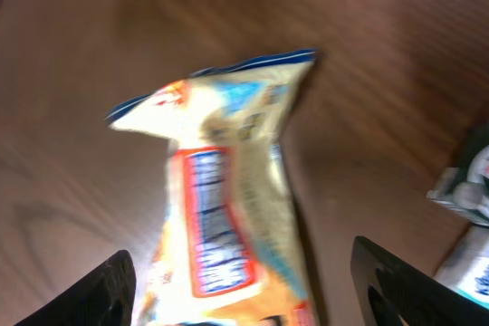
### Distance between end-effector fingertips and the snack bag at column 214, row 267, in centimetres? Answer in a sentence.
The Euclidean distance from the gripper fingertips to the snack bag at column 214, row 267 is 6.9 centimetres.

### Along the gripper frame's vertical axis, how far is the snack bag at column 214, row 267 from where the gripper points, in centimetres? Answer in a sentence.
The up/down move of the end effector in its own frame that lines it up with the snack bag at column 214, row 267 is 4.7 centimetres down.

